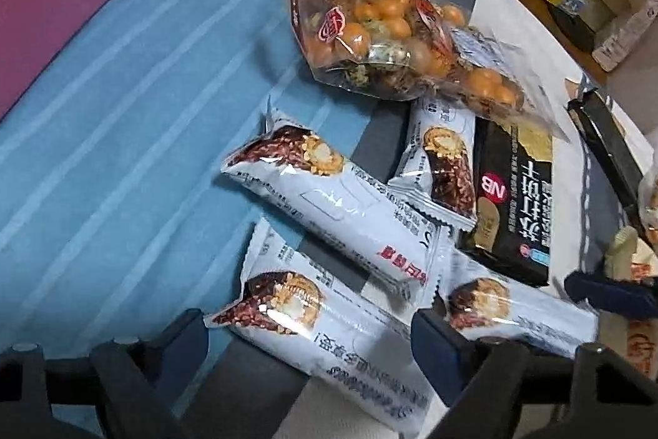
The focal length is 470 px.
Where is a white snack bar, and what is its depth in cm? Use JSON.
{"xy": [288, 165], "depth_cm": 16.8}
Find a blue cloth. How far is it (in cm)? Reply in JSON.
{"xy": [69, 227], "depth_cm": 15.2}
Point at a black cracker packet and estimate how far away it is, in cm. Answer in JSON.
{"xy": [513, 159], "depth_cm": 24.0}
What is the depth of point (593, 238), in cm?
26.7
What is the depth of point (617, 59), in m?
1.334
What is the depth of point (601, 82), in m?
1.336
